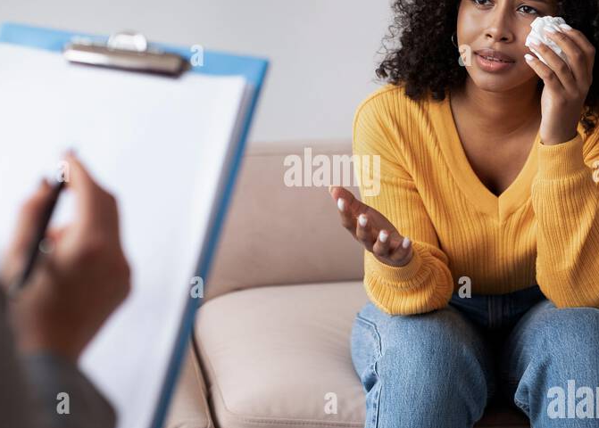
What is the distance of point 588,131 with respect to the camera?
1573mm

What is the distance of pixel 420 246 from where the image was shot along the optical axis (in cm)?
150

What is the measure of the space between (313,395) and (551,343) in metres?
0.36

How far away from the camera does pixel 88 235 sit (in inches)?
14.0

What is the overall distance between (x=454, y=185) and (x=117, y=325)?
1.25 meters

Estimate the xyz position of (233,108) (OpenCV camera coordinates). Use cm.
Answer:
(-3, -4, 40)

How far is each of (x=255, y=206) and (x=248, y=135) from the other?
1538mm

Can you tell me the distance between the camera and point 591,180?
1430 mm

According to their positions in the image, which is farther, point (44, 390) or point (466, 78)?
point (466, 78)

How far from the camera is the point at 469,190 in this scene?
1.55 m

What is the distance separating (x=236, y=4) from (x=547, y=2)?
122 cm

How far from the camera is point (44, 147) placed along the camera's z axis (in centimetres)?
41

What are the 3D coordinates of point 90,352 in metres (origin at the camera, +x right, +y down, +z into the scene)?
(-0.07, 0.05, 0.34)

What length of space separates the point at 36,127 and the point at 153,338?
0.11m

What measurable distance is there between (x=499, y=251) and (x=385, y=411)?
1.13 ft

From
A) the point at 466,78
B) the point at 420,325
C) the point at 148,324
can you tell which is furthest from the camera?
the point at 466,78

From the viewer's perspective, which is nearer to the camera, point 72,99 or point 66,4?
point 72,99

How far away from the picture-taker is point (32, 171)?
0.39m

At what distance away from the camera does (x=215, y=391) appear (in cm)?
150

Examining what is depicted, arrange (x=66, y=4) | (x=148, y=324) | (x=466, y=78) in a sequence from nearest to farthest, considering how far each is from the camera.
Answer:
(x=148, y=324) → (x=466, y=78) → (x=66, y=4)

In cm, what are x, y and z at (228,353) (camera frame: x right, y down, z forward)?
(-12, 23, 160)

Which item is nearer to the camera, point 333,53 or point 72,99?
point 72,99

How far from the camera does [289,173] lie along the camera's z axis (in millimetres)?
1947
